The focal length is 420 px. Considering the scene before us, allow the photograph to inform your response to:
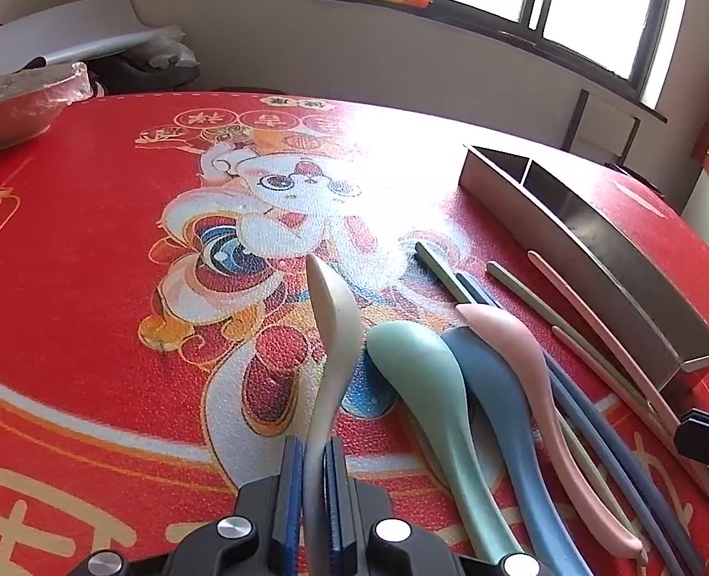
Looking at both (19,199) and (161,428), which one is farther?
(19,199)

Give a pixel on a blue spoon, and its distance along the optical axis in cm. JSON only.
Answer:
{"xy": [506, 432], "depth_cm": 15.9}

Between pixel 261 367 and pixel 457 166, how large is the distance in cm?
35.0

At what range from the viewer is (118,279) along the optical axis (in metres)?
0.197

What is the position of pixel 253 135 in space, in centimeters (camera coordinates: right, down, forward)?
(-9.8, -15.7, 39.9)

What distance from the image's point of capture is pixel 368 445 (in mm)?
153

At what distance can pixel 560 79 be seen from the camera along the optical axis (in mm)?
1286

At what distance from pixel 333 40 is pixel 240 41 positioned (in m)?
0.274

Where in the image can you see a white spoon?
(332, 337)

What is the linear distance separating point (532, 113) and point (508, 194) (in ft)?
4.271

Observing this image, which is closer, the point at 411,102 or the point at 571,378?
the point at 571,378

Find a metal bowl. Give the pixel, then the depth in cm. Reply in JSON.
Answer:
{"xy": [8, 105], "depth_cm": 27.7}

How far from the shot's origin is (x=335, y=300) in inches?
5.83

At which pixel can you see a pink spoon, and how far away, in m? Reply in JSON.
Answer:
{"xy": [533, 391], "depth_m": 0.167}

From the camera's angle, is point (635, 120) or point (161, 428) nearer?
point (161, 428)

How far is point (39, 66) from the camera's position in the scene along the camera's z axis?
0.495m

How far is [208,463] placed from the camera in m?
0.132

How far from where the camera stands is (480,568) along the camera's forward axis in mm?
67

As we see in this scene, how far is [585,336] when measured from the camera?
0.241 metres

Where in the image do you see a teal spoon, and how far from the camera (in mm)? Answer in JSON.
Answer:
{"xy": [424, 391], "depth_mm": 161}

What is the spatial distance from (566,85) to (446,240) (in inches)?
57.17

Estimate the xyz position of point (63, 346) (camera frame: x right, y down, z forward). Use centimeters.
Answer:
(-13.1, 2.3, 15.6)
